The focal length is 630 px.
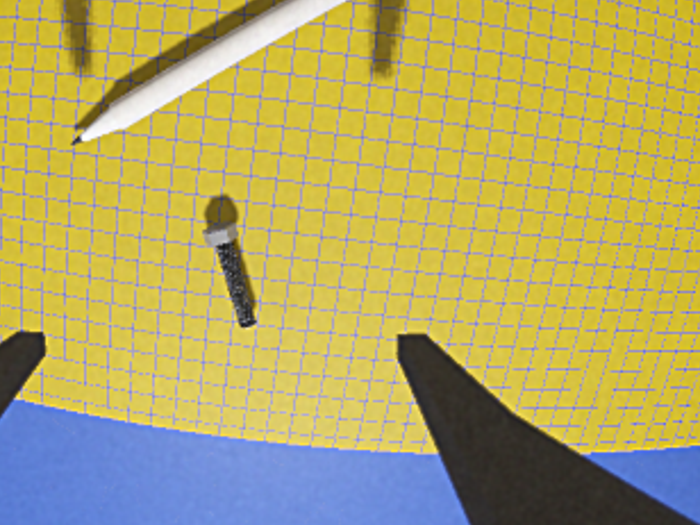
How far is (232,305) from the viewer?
0.199 metres

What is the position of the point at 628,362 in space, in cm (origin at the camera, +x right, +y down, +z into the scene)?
(10.8, 4.2, 23.1)

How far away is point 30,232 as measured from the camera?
190 mm

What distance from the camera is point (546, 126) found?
199mm

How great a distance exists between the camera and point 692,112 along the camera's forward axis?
0.668 feet

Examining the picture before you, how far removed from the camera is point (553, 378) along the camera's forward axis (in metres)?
0.228

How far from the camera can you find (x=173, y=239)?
196 mm

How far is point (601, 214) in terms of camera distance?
210 millimetres

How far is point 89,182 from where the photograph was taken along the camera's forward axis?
188 mm
